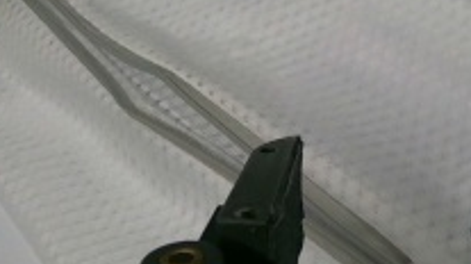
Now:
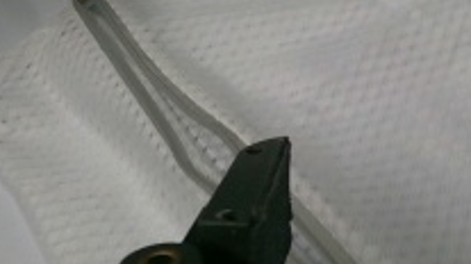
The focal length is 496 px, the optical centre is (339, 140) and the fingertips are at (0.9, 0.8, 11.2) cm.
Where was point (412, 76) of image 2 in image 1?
out of view
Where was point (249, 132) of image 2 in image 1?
[185, 68]
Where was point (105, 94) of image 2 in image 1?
[49, 60]
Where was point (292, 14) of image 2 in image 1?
out of view
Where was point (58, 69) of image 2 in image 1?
[4, 48]
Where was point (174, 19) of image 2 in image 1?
out of view
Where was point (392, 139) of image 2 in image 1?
[326, 57]
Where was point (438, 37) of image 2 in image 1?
out of view
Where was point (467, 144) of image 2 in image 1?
[397, 49]
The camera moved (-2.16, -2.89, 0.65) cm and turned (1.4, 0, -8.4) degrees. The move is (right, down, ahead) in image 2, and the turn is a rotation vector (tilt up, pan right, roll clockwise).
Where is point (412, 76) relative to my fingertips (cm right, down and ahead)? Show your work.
Match in image 1: out of view, so can't triangulate
Estimated depth ≈ 20.5 cm
Right of the camera = (x − centre x) × depth ÷ focal length = (412 − 339) × 20.5 ÷ 496 = 3.0 cm
Down from the camera = (y − centre y) × depth ÷ focal length = (76 − 140) × 20.5 ÷ 496 = -2.6 cm
Offset = (right, down, depth) − fingertips = (3.0, -2.6, 20.5) − (0.9, 0.8, 11.2) = (2.1, -3.4, 9.3) cm
Between the fingers? no
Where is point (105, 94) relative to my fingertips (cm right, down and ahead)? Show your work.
Match in image 1: (49, 60)
Lens distortion: small
Without the rotation = (49, 60) rotated by (-1.4, 0, 8.4) degrees = (64, 31)
Shift in y = 31 − 94 = -63 px
Pixels from centre = 31 − 140 = -109 px
Depth = (focal length × move down − pixels from centre × move ahead) ÷ shift = (496 × (-2.89) − (-109) × 0.65) ÷ (-63) = (-1433.44 − (-70.85)) ÷ (-63) = -1362.59 ÷ (-63) = 21.6 cm
Right of the camera = (x − centre x) × depth ÷ focal length = (105 − 339) × 21.6 ÷ 496 = -10.2 cm
Down from the camera = (y − centre y) × depth ÷ focal length = (94 − 140) × 21.6 ÷ 496 = -2.0 cm
Offset = (right, down, depth) − fingertips = (-10.2, -2.0, 21.6) − (0.9, 0.8, 11.2) = (-11.1, -2.8, 10.4) cm
Between the fingers? no
